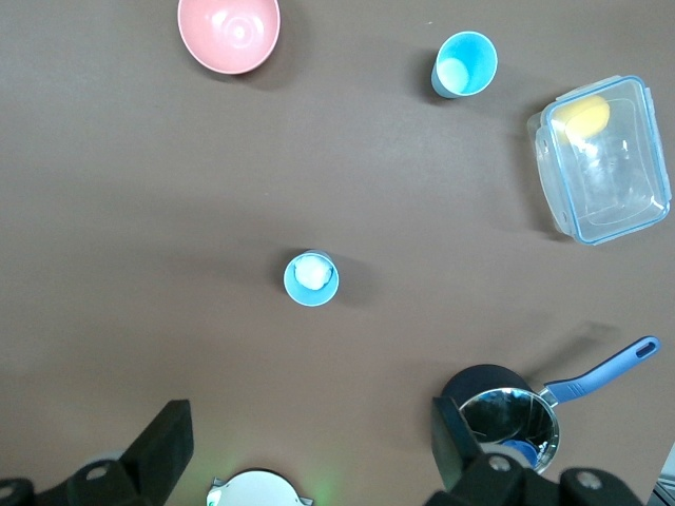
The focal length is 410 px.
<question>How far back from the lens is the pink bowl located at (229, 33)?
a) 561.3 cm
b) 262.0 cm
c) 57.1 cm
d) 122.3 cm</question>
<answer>c)</answer>
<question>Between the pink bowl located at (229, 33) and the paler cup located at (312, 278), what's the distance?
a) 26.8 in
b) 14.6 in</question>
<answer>b)</answer>
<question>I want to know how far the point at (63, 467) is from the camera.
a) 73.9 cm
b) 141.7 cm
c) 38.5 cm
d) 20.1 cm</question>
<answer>a)</answer>
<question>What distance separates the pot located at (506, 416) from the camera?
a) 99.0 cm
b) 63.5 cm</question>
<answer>b)</answer>
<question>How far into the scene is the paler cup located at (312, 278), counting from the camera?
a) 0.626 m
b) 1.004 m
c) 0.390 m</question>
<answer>a)</answer>
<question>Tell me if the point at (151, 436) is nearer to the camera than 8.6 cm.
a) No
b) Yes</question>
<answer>a)</answer>
